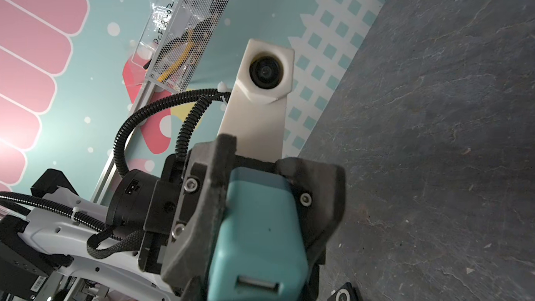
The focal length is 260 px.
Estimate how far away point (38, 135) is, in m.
0.688
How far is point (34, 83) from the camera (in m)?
0.662
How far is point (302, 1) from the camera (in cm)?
66.5
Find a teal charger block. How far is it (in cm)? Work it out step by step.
Pixel: (258, 272)
Endpoints: (214, 252), (307, 273)
Size in pixels = sqrt((307 - 214)**2 + (273 - 252)**2) = 95 px
Real size ~ 2.6 cm
Depth = focal length * real size / size in pixels = 260 * 2.6 / 95 = 7.1 cm
